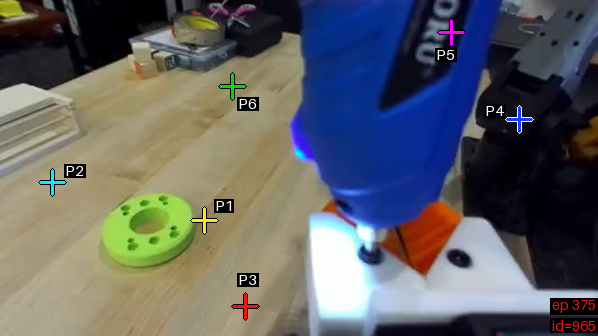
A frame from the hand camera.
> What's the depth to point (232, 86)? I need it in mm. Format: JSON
{"estimate_mm": 662}
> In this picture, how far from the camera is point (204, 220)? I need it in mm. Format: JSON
{"estimate_mm": 380}
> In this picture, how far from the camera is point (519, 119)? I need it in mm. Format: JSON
{"estimate_mm": 365}
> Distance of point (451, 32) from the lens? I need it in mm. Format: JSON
{"estimate_mm": 69}
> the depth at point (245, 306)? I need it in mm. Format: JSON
{"estimate_mm": 302}
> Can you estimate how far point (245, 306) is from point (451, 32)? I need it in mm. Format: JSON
{"estimate_mm": 287}
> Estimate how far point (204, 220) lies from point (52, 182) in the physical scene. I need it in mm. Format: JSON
{"estimate_mm": 198}
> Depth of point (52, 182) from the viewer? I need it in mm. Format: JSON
{"estimate_mm": 411}
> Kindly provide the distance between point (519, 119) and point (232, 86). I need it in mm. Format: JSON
{"estimate_mm": 483}
